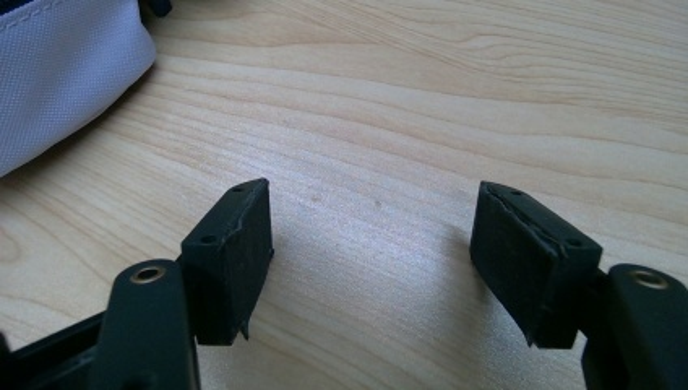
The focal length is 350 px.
> the depth at the point at (687, 197)? No need to be exact.
About 12 cm.
> Okay, the point at (656, 169) versus the point at (260, 309): which one's closer to the camera?
The point at (260, 309).
> Tell me if the point at (103, 70) is nearer to the camera than 6.2 cm.
No.
> What is the distance between the camera and the point at (537, 122)? No need to be exact.
About 13 cm.
> How far away from the viewer does the point at (468, 125) sit? No need to be exact.
About 13 cm.
> What is the Euclidean distance between the point at (537, 122) and the point at (656, 169)? No need to be exact.
About 4 cm.
> camera to the point at (622, 91) distance pls
No need to be exact.
About 14 cm.
